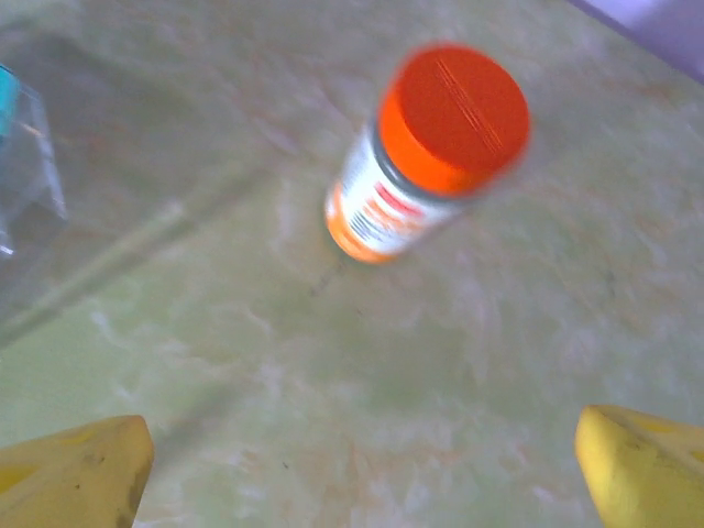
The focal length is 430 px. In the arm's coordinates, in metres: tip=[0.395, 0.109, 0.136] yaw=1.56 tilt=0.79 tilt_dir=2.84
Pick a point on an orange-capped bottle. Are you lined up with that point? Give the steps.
Orange-capped bottle: pixel (440, 154)
Where the gripper would land if lowered straight down: (291, 417)
Gap right in the picture: about 0.032 m
Gap up in the picture: about 0.082 m
Picture right, in the arm's axes = (cos(yaw), sin(yaw)) = (cos(1.56), sin(1.56)) = (0.011, 1.000)
Picture up, in the arm's axes = (-sin(yaw), cos(yaw)) = (-1.000, 0.011)
Move = gap right * picture right + gap up * picture up = 0.032 * (0.011, 1.000) + 0.082 * (-1.000, 0.011) = (-0.082, 0.033) m
Goal = tip + move = (0.395, 0.109) + (-0.082, 0.033) = (0.313, 0.142) m
Distance to move = sqrt((-0.082)^2 + 0.033^2) = 0.088 m
Lined up (within 0.02 m)? 0.088 >= 0.02, so no
